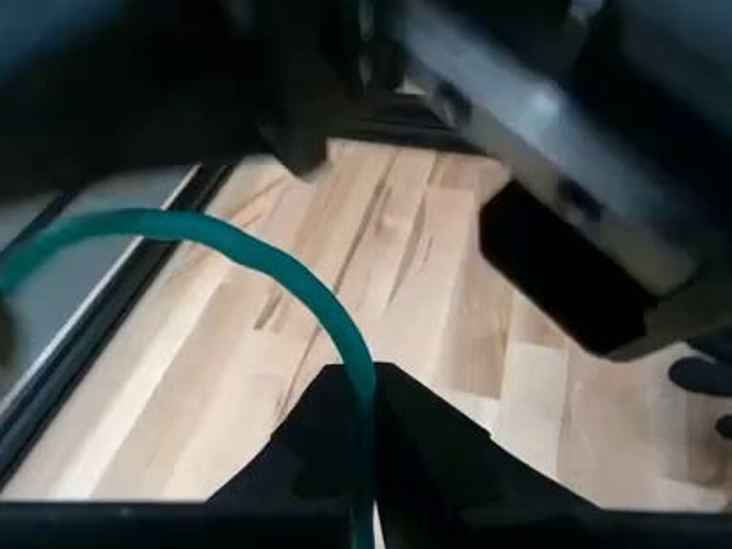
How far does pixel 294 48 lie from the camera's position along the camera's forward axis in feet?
0.24

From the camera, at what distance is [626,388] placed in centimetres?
38.5

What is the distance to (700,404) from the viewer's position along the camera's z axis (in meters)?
0.38

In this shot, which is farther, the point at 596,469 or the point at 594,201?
the point at 596,469

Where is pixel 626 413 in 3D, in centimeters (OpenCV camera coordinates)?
(15.8, 8.6, 37.2)

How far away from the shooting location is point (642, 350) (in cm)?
8.3

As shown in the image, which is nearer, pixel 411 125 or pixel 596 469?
pixel 596 469

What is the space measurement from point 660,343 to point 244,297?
37.9cm

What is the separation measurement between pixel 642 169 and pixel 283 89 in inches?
1.81

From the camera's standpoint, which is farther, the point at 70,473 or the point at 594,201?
the point at 70,473

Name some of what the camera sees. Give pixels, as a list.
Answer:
- thin teal-dark cord (251, 258)

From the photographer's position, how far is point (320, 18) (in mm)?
72

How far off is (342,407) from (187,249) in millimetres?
420

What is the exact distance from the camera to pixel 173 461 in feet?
1.10

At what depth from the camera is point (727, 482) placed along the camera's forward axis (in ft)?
1.12

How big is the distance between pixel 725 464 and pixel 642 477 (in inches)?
1.93

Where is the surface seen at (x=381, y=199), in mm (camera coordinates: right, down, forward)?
(11, -67, 527)

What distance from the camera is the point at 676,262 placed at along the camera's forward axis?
67 mm
